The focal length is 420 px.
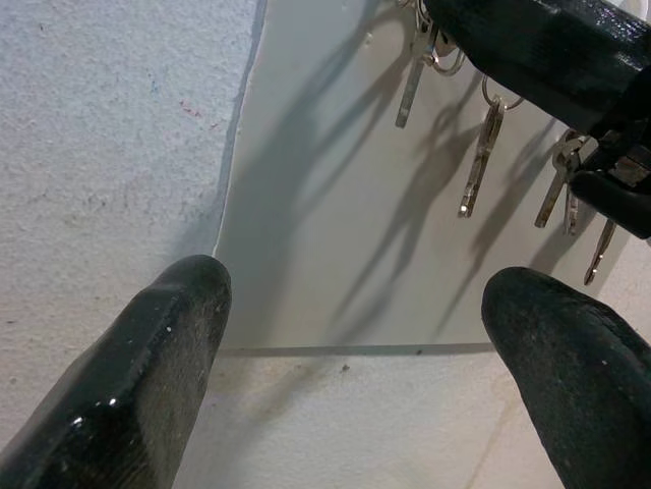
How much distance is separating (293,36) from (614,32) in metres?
0.107

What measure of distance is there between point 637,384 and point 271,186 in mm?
149

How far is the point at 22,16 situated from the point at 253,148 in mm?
85

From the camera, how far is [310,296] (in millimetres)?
217

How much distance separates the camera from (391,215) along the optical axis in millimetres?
214

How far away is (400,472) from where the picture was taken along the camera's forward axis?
0.328m

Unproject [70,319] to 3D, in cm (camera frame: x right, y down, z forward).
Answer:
(-11.1, 3.1, 17.6)

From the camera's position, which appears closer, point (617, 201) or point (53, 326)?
point (617, 201)

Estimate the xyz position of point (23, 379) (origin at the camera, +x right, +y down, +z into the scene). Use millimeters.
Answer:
(-134, 58, 180)

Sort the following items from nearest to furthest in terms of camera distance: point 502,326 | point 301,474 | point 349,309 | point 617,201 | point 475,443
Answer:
point 502,326 → point 617,201 → point 349,309 → point 301,474 → point 475,443

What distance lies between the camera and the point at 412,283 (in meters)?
0.241

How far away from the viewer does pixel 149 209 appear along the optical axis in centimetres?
17.0

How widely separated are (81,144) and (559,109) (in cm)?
16.5

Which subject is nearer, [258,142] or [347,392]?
[258,142]

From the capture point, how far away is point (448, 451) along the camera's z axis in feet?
1.130

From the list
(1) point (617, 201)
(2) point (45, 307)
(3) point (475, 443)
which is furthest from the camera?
(3) point (475, 443)

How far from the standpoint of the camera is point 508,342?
9.3 cm

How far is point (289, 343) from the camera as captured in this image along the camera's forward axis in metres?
0.227

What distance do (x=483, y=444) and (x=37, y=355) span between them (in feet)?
1.134

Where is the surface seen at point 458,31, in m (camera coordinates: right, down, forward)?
(0.044, -0.073, 0.140)

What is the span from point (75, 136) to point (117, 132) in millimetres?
14

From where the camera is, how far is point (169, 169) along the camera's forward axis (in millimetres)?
166

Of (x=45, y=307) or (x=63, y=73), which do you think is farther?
(x=45, y=307)
